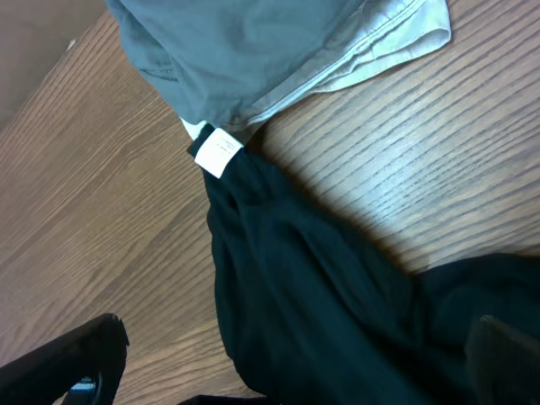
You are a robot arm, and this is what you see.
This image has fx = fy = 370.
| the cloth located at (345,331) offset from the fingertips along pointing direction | 0.158 m |
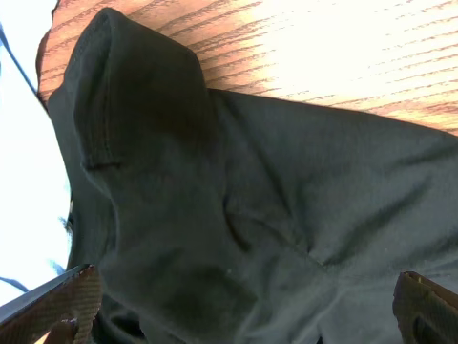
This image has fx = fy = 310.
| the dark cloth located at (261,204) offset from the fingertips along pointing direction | 0.117 m |
